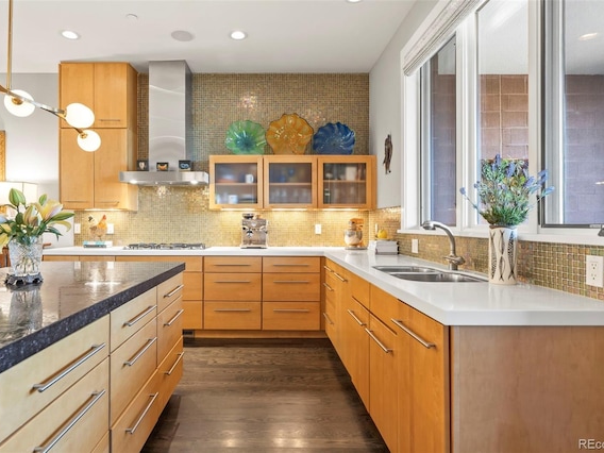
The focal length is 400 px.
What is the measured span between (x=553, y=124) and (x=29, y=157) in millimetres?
4873

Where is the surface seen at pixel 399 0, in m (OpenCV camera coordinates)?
(0.72, -1.67, 2.91)

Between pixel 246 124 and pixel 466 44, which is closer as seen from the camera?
pixel 466 44

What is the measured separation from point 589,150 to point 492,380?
983 millimetres

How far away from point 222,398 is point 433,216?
197cm

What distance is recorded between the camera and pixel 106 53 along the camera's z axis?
12.6 feet

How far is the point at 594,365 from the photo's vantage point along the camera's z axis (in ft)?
3.72

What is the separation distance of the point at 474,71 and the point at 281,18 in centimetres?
164

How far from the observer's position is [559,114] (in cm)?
161

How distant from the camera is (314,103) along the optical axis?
4.33 m

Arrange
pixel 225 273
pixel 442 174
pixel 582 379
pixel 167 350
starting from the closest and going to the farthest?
1. pixel 582 379
2. pixel 167 350
3. pixel 442 174
4. pixel 225 273

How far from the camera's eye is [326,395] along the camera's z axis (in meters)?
2.59

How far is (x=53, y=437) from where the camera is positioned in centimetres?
100

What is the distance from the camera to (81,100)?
13.2 feet

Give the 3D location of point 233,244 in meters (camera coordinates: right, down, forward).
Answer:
(-0.75, 0.19, 4.35)

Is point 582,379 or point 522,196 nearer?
point 582,379

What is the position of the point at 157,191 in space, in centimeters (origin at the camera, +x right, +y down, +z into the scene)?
(-157, -38, 434)

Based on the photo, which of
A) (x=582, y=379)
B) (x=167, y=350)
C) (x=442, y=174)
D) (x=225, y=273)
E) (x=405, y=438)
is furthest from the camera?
(x=225, y=273)

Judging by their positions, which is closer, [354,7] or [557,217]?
[557,217]

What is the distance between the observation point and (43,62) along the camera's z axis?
160 inches

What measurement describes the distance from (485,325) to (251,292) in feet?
9.25

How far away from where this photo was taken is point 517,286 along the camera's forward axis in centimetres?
159

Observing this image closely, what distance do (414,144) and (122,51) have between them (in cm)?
288
